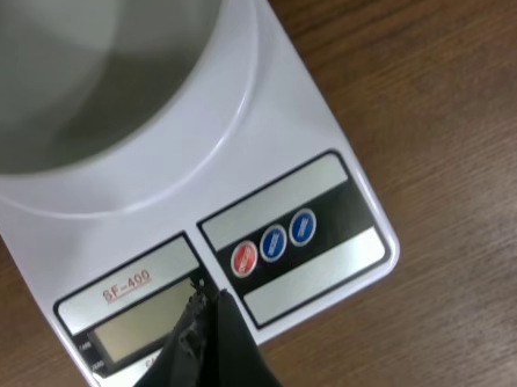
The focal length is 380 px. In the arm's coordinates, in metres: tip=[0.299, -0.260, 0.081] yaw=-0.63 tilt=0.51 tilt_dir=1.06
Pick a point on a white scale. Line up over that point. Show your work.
White scale: pixel (227, 203)
Where the gripper would land: (227, 264)
Error right in the image ≈ 0.000 m
Error up in the image ≈ 0.027 m
Image right, in the arm's axes = (cos(yaw), sin(yaw)) = (cos(-0.63), sin(-0.63)) = (0.808, -0.589)
Image up, in the arm's axes = (-sin(yaw), cos(yaw)) = (0.589, 0.808)
Move = error right × image right + error up × image up = 0.000 × (0.808, -0.589) + 0.027 × (0.589, 0.808) = (0.016, 0.022) m
Target = tip + move = (0.299, -0.260) + (0.016, 0.022) = (0.315, -0.238) m
Distance to move = √(0.016² + 0.022²) = 0.027 m
Lined up already (within 0.02 m)? 0.027 ≥ 0.02, so no
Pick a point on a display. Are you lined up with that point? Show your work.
Display: pixel (138, 328)
Where the gripper would land: (227, 264)
Error right in the image ≈ -0.040 m
Error up in the image ≈ -0.029 m
Image right, in the arm's axes = (cos(yaw), sin(yaw)) = (cos(-0.63), sin(-0.63)) = (0.808, -0.589)
Image up, in the arm's axes = (-sin(yaw), cos(yaw)) = (0.589, 0.808)
Move = error right × image right + error up × image up = -0.040 × (0.808, -0.589) + (-0.029) × (0.589, 0.808) = (-0.049, 0.000) m
Target = tip + move = (0.299, -0.260) + (-0.049, 0.000) = (0.250, -0.260) m
Distance to move = √((-0.049)² + 0.000²) = 0.049 m
Lined up (within 0.02 m)? 0.049 ≥ 0.02, so no
